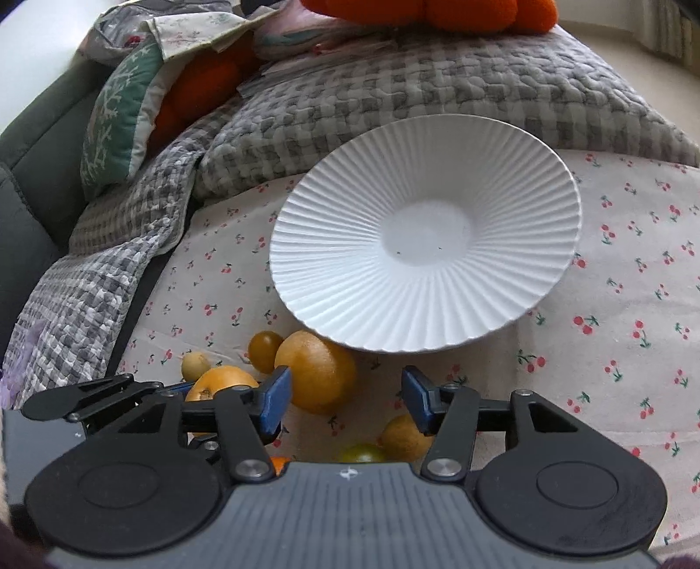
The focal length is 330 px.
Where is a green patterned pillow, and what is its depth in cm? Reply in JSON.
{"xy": [127, 105], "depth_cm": 35.4}
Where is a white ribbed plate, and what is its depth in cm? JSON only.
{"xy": [426, 233], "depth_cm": 22.5}
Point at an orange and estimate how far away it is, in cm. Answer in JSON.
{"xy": [324, 374], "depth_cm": 14.4}
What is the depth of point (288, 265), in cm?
21.8
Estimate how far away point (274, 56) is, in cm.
44.2
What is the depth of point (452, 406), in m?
0.085
